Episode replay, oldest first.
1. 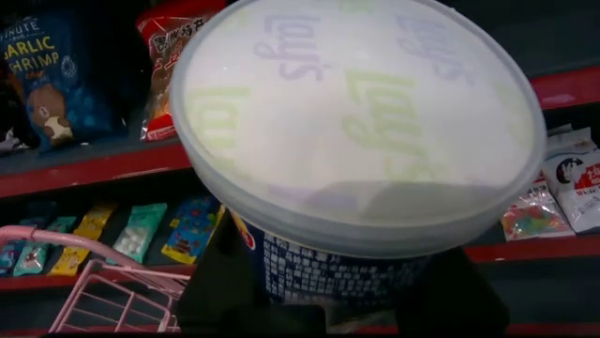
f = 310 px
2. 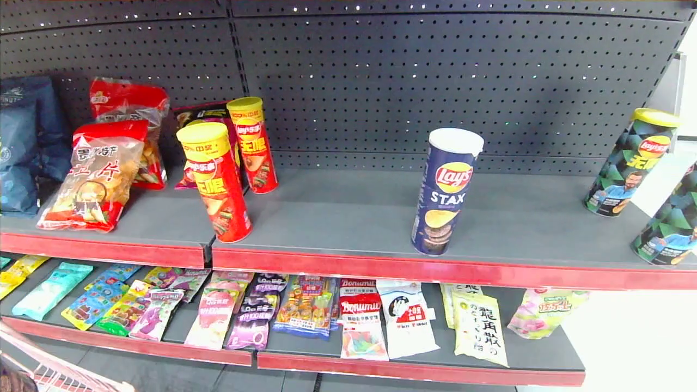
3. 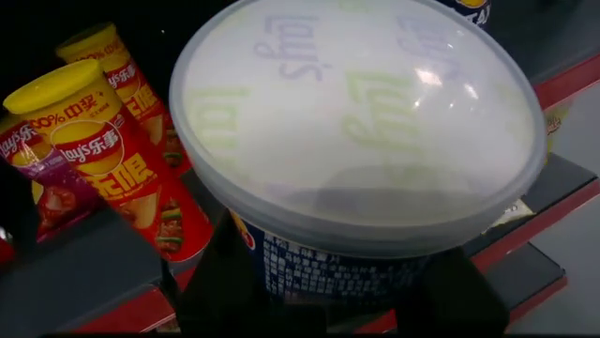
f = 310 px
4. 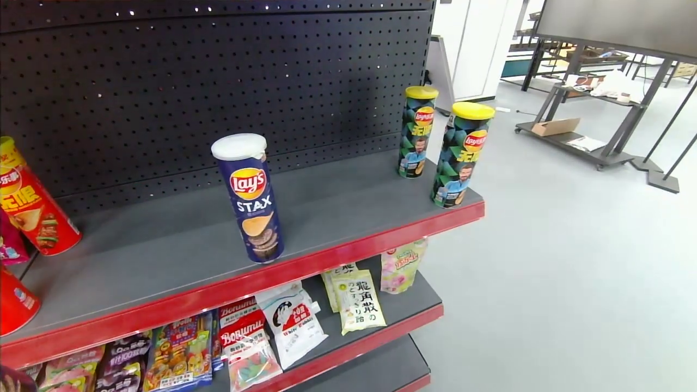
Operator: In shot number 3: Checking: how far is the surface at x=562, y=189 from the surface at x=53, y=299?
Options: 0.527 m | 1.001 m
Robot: 1.001 m
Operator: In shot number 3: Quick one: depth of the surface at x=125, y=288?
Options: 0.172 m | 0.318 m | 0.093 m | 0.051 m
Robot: 0.318 m
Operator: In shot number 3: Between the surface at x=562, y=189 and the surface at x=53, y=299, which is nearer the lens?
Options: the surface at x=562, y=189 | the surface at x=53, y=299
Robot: the surface at x=53, y=299
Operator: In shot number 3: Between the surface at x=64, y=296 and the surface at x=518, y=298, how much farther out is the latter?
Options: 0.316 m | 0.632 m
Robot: 0.632 m
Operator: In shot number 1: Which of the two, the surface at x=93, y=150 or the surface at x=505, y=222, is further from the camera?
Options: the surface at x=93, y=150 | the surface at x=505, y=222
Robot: the surface at x=505, y=222
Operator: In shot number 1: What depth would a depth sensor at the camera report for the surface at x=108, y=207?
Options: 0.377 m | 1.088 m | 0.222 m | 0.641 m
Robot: 1.088 m
